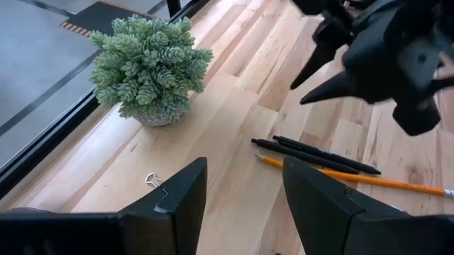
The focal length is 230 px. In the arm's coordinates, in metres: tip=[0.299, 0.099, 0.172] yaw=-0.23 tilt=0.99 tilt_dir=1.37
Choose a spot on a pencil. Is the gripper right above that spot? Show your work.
Pencil: at (385, 183)
Spot straight below the gripper: (244, 243)
Gap right in the image ≈ 0.181 m
Gap up in the image ≈ 0.067 m
Image right, in the arm's axes = (cos(yaw), sin(yaw)) = (cos(-0.23), sin(-0.23)) = (0.974, -0.228)
Image up, in the arm's axes = (-sin(yaw), cos(yaw)) = (0.228, 0.974)
Move = gap right × image right + gap up × image up = 0.181 × (0.974, -0.228) + 0.067 × (0.228, 0.974) = (0.192, 0.024) m
New position = tip + move = (0.299, 0.099) + (0.192, 0.024) = (0.491, 0.123) m
Distance to move = √(0.192² + 0.024²) = 0.193 m
Lined up (within 0.02 m)? 0.193 ≥ 0.02, so no
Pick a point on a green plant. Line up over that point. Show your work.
Green plant: at (150, 66)
Spot straight below the gripper: (244, 243)
Gap right in the image ≈ -0.102 m
Gap up in the image ≈ 0.164 m
Image right, in the arm's axes = (cos(yaw), sin(yaw)) = (cos(-0.23), sin(-0.23)) = (0.974, -0.228)
Image up, in the arm's axes = (-sin(yaw), cos(yaw)) = (0.228, 0.974)
Move = gap right × image right + gap up × image up = -0.102 × (0.974, -0.228) + 0.164 × (0.228, 0.974) = (-0.062, 0.183) m
New position = tip + move = (0.299, 0.099) + (-0.062, 0.183) = (0.237, 0.282) m
Distance to move = √((-0.062)² + 0.183²) = 0.193 m
Lined up to begin with (within 0.02 m)? 0.193 ≥ 0.02, so no
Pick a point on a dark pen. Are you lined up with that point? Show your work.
Dark pen: at (335, 166)
Spot straight below the gripper: (244, 243)
Gap right in the image ≈ 0.125 m
Gap up in the image ≈ 0.092 m
Image right, in the arm's axes = (cos(yaw), sin(yaw)) = (cos(-0.23), sin(-0.23)) = (0.974, -0.228)
Image up, in the arm's axes = (-sin(yaw), cos(yaw)) = (0.228, 0.974)
Move = gap right × image right + gap up × image up = 0.125 × (0.974, -0.228) + 0.092 × (0.228, 0.974) = (0.143, 0.061) m
New position = tip + move = (0.299, 0.099) + (0.143, 0.061) = (0.442, 0.160) m
Distance to move = √(0.143² + 0.061²) = 0.155 m
Lined up (within 0.02 m)? 0.155 ≥ 0.02, so no
